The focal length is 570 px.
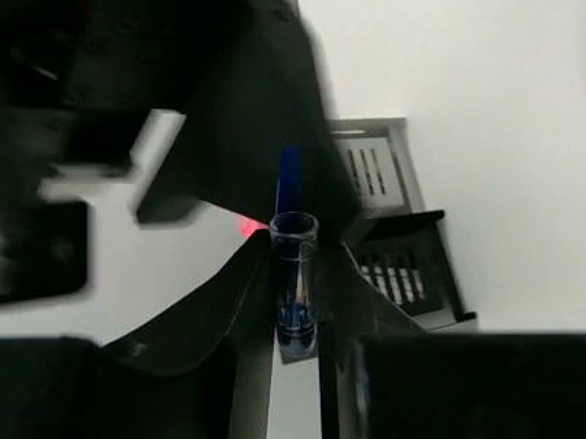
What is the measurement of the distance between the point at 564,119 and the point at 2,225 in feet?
1.340

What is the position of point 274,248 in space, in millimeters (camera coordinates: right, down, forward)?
(-4, 6, 127)

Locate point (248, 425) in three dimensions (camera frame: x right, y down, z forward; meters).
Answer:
(-0.007, 0.033, 0.094)

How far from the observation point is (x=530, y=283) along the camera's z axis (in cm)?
45.9

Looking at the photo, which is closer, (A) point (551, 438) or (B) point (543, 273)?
(A) point (551, 438)

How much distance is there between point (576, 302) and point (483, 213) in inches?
4.46

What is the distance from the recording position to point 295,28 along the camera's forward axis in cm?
15.8

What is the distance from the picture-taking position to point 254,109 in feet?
0.500

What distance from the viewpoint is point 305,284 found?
0.426 feet

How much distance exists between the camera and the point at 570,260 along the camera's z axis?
41.8cm

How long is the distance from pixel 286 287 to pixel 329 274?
0.074 ft

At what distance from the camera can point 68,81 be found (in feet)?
0.531

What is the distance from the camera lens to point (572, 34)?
38.7cm

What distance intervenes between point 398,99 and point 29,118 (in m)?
0.484

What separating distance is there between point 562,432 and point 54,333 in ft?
2.397

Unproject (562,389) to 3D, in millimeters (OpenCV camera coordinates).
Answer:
(15, 10, 32)

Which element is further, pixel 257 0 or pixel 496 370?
pixel 257 0

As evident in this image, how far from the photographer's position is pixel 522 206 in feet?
1.495

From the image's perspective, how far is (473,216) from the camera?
51.3 centimetres

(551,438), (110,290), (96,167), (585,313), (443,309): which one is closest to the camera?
(551,438)

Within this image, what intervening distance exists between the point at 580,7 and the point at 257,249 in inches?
14.19

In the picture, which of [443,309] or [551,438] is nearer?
[551,438]

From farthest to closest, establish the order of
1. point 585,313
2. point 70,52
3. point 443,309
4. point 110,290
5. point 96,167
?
point 110,290, point 443,309, point 585,313, point 96,167, point 70,52
